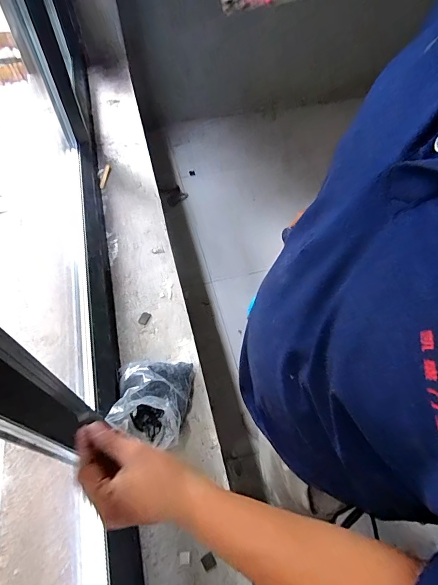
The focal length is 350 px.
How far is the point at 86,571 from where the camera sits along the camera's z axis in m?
0.630

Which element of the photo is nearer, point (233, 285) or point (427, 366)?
point (427, 366)

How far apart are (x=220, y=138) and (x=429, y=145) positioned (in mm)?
2275

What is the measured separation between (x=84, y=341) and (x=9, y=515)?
36.0cm

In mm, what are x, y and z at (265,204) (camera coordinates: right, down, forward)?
(297, -558, 2241)

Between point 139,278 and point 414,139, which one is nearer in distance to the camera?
point 414,139

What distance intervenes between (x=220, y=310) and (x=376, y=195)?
1439 mm

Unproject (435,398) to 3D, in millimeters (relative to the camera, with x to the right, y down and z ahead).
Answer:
(107, 52, 175)

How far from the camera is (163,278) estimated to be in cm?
100.1

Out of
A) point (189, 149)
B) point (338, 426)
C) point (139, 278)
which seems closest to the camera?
point (338, 426)

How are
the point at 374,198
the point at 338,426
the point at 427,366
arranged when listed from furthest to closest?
the point at 338,426 > the point at 374,198 > the point at 427,366

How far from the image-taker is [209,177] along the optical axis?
217.9 centimetres

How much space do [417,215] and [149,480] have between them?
0.329 metres

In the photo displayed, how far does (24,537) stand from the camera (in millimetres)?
672

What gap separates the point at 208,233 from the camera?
2158 millimetres

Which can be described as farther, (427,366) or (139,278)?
(139,278)

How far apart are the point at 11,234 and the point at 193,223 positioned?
1.099 m

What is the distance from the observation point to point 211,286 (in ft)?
5.595

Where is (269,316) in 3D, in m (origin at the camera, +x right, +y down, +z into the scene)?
(0.053, 0.025, 0.370)

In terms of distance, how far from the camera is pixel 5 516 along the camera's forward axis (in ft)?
2.244

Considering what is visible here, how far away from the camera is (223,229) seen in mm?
2174

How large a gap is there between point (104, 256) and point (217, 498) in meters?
0.793

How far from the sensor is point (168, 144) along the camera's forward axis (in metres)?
2.164
